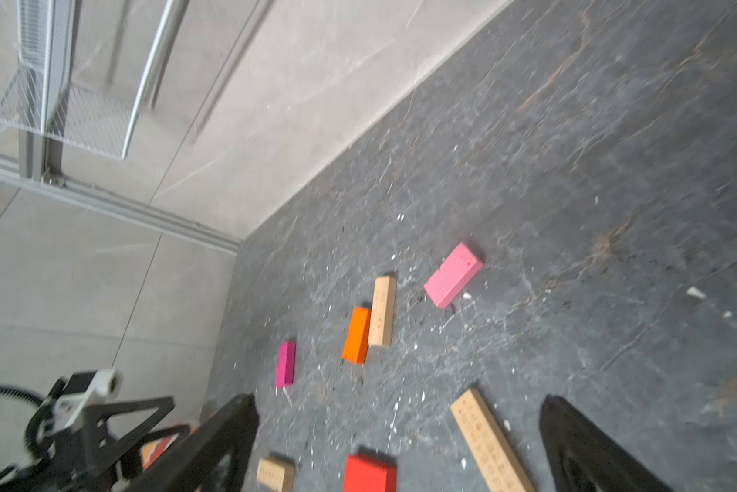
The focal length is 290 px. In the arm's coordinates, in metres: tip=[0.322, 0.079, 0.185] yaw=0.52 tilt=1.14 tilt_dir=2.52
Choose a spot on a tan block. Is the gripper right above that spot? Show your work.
Tan block: pixel (509, 485)
Spot straight below the gripper: (567, 414)
Gap right in the image ≈ -0.046 m
Gap up in the image ≈ -0.042 m
Image right, in the arm's axes = (cos(yaw), sin(yaw)) = (cos(0.52), sin(0.52)) = (0.868, 0.497)
Image up, in the arm's axes = (-sin(yaw), cos(yaw)) = (-0.497, 0.868)
Move = gap right · image right + gap up · image up = -0.046 · (0.868, 0.497) + (-0.042) · (-0.497, 0.868) = (-0.019, -0.059) m
Goal = tip + move = (0.322, 0.079) + (-0.019, -0.059) = (0.303, 0.020) m
Length of the move = √((-0.019)² + (-0.059)²) = 0.062 m
Lined up (within 0.02 m)? 0.062 ≥ 0.02, so no
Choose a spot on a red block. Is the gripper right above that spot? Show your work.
Red block: pixel (370, 483)
Spot straight below the gripper: (567, 414)
Gap right in the image ≈ -0.188 m
Gap up in the image ≈ -0.056 m
Image right, in the arm's axes = (cos(yaw), sin(yaw)) = (cos(0.52), sin(0.52)) = (0.868, 0.497)
Image up, in the arm's axes = (-sin(yaw), cos(yaw)) = (-0.497, 0.868)
Move = gap right · image right + gap up · image up = -0.188 · (0.868, 0.497) + (-0.056) · (-0.497, 0.868) = (-0.135, -0.142) m
Goal = tip + move = (0.322, 0.079) + (-0.135, -0.142) = (0.187, -0.063) m
Length of the move = √((-0.135)² + (-0.142)²) = 0.196 m
Lined up (within 0.02 m)? 0.196 ≥ 0.02, so no
